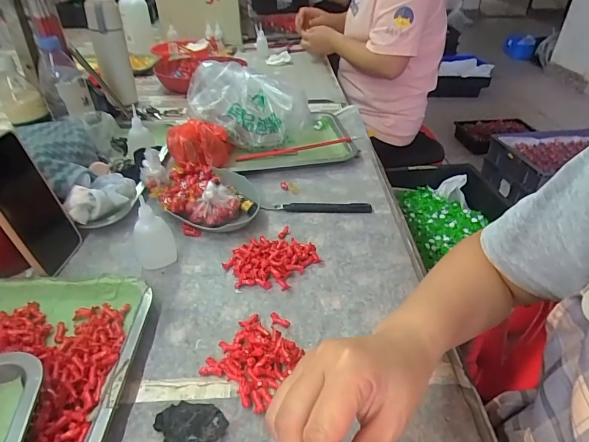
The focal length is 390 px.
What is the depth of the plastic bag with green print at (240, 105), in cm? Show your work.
Opposite edges: (190, 80), (308, 123)
True span ≈ 22.7 cm
Apparent span = √((308 - 190)² + (123 - 80)²) = 126 px
Distance from the camera = focal length · true span / apparent span = 390 · 22.7 / 126 = 70.3 cm
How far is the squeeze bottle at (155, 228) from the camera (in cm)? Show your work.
Opposite edges: (140, 196), (161, 268)
True span ≈ 9.1 cm
Apparent span = √((161 - 140)² + (268 - 196)²) = 75 px
Distance from the camera = focal length · true span / apparent span = 390 · 9.1 / 75 = 47.3 cm
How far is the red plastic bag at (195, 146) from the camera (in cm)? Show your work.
Opposite edges: (166, 143), (231, 143)
True span ≈ 10.8 cm
Apparent span = 231 - 166 = 65 px
Distance from the camera = focal length · true span / apparent span = 390 · 10.8 / 65 = 64.8 cm
